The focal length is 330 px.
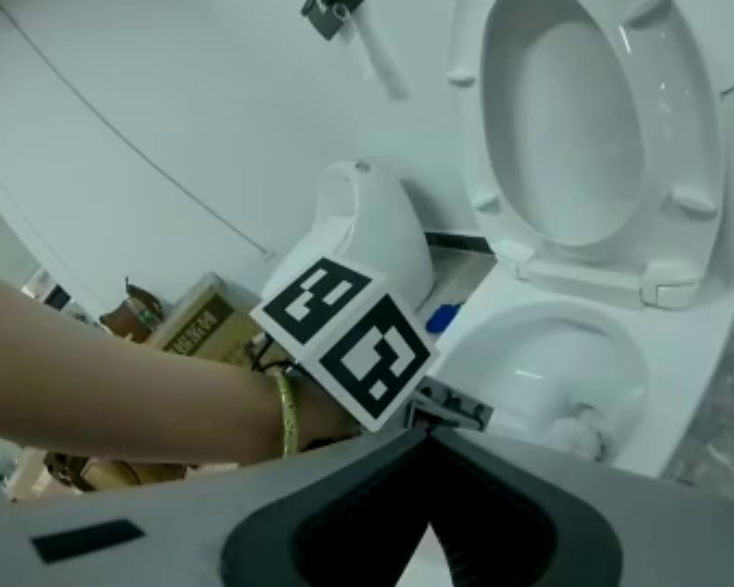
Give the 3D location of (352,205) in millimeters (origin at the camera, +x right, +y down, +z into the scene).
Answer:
(-56, -316, 1162)

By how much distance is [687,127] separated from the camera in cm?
18.4

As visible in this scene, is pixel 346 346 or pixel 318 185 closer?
pixel 346 346

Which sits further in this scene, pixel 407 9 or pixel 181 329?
pixel 181 329

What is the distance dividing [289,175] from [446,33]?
4.672 ft

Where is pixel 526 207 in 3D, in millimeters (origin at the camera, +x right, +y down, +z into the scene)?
(225, -123, 419)

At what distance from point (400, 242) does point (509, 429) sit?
79.5 cm

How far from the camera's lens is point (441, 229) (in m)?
1.416

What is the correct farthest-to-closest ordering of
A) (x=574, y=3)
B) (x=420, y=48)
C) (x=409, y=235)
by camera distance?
(x=409, y=235), (x=420, y=48), (x=574, y=3)

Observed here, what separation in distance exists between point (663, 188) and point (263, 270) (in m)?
1.988

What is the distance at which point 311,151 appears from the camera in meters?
1.766

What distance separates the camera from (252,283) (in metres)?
1.986

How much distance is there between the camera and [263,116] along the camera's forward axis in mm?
1777

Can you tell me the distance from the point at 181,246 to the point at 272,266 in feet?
1.757

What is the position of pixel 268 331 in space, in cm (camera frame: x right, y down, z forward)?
(-5.4, 2.1, 18.0)

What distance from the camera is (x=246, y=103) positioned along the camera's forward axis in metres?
1.725

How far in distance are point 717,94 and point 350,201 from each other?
1092mm

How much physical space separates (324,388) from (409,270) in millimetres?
1087

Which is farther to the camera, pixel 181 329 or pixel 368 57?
pixel 181 329

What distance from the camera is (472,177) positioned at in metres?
0.462

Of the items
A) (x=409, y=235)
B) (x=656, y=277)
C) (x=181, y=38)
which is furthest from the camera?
(x=181, y=38)

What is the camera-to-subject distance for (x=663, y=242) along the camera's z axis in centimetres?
26.6

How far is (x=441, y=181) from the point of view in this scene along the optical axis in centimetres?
115.3
